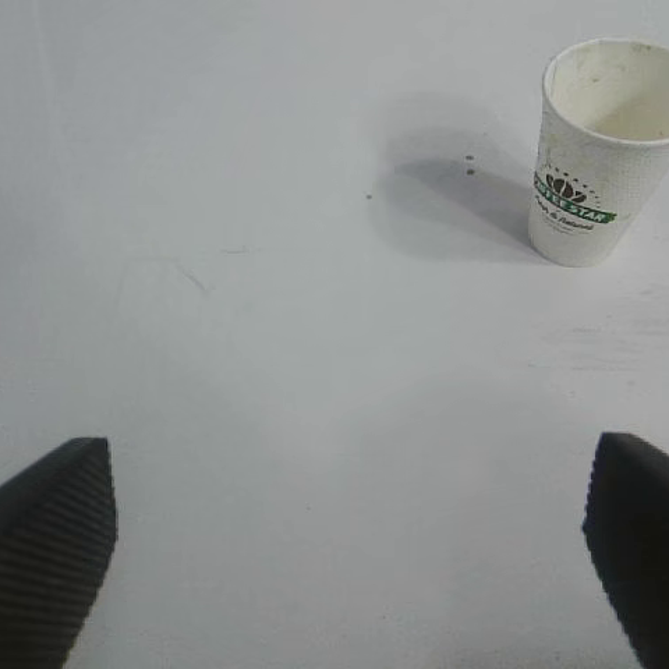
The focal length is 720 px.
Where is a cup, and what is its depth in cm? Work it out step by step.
Location: (623, 101)
Edges: (528, 228), (661, 47)
Size in the image = sqrt((661 - 528)^2 + (228 - 47)^2) = 225 px
Actual size: about 12.2 cm
Depth = focal length * actual size / size in the image = 720 * 12.2 / 225 = 39.0 cm
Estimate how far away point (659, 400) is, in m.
0.40
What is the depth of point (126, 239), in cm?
46.0
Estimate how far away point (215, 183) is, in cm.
48.7
